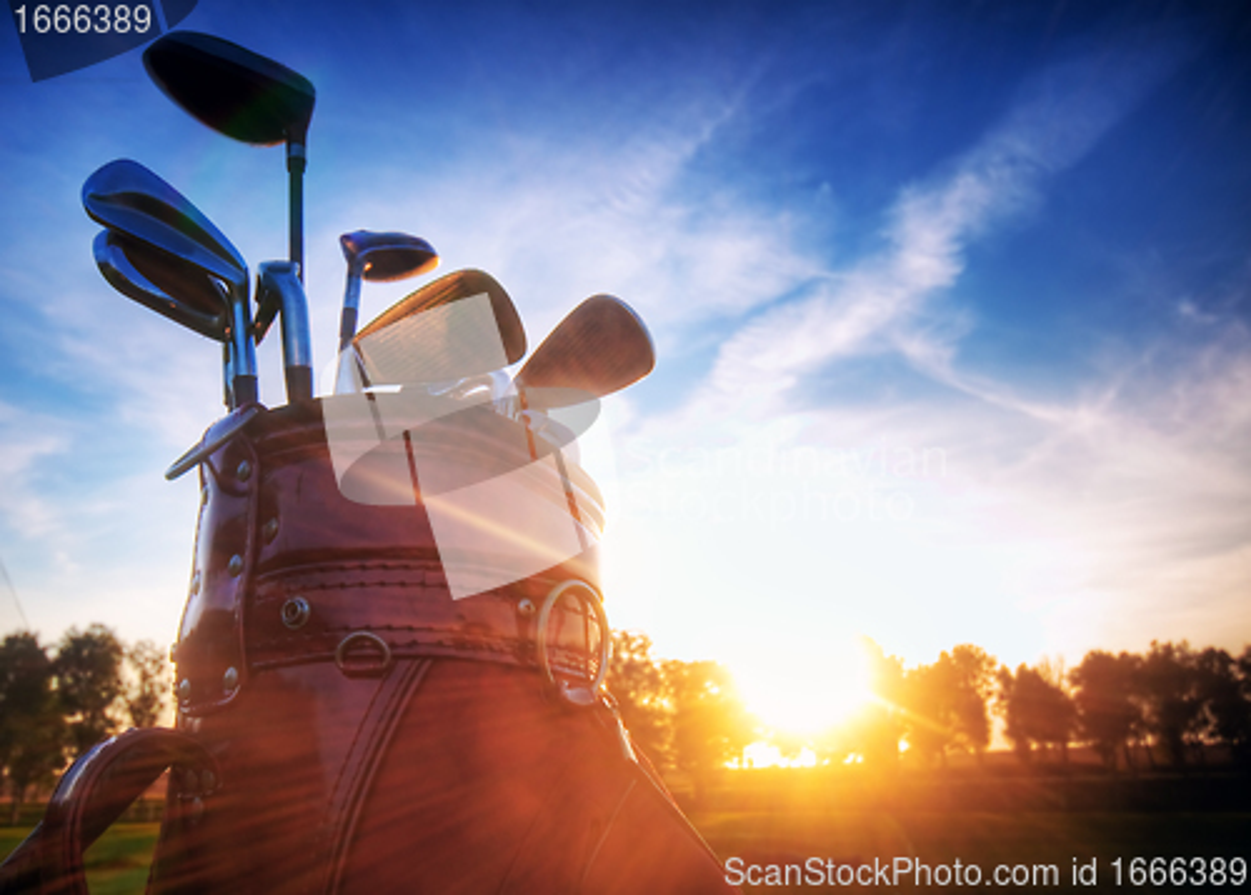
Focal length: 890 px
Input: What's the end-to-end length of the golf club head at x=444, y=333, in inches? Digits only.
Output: 3.4
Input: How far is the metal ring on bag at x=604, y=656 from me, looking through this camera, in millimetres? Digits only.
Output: 422
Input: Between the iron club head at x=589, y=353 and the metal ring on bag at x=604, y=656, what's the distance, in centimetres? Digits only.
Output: 14.8
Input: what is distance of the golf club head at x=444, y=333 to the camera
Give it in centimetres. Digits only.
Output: 46.9
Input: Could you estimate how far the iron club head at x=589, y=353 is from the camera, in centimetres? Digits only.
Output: 44.5
